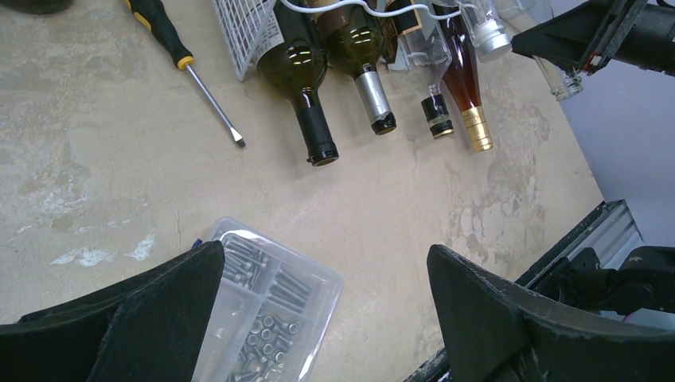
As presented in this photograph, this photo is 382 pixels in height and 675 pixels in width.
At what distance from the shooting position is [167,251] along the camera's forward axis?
0.31m

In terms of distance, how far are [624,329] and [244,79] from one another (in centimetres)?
39.2

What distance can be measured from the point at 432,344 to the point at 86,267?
0.37m

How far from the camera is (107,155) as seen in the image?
0.30 m

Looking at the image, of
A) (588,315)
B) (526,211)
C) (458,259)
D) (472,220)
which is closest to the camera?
(588,315)

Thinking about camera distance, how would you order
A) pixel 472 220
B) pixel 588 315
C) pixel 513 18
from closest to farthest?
pixel 588 315
pixel 513 18
pixel 472 220

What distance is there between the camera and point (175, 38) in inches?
13.33

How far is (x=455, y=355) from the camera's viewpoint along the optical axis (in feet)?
0.37

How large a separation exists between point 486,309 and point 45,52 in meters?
0.40

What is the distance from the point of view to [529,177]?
59.3cm

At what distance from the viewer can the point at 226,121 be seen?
14.03 inches

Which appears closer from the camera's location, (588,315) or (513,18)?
(588,315)

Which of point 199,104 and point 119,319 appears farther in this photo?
point 199,104

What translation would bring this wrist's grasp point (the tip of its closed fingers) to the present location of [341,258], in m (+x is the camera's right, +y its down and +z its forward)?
(0.006, 0.050, 0.241)

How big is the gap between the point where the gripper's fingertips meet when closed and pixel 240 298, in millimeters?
210

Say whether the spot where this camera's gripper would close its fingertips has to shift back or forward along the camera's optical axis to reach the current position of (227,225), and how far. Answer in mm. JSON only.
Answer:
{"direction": "forward", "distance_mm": 187}

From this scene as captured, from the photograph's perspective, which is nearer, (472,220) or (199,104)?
(199,104)

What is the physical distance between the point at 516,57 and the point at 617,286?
44.2 centimetres

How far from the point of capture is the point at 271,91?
1.300ft

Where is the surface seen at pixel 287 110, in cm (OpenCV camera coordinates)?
(-6.3, -9.6, 40.0)

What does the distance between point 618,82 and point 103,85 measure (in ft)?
2.74

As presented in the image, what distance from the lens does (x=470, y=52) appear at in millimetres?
491

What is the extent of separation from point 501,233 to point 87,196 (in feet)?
1.72

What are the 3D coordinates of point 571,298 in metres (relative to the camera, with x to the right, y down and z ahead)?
(0.363, 0.167, 0.537)

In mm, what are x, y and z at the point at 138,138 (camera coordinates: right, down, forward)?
(-191, -50, 319)

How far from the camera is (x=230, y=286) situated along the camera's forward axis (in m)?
0.32

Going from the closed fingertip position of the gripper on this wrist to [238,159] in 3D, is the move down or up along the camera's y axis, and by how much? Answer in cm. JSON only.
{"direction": "up", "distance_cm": 5.9}
